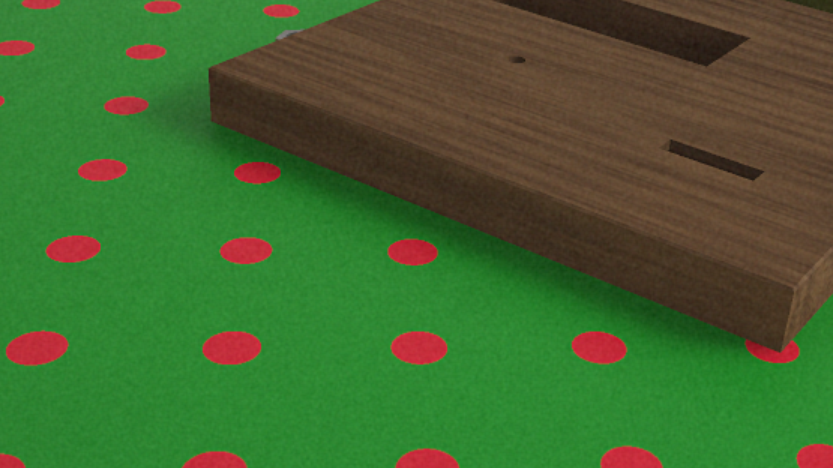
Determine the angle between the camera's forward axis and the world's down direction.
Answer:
Approximately 59°.
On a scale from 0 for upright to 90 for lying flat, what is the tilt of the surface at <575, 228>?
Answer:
Approximately 0°.
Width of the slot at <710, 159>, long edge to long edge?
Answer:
Approximately 5 mm.
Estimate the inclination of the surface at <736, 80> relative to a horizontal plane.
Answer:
Approximately 0°.
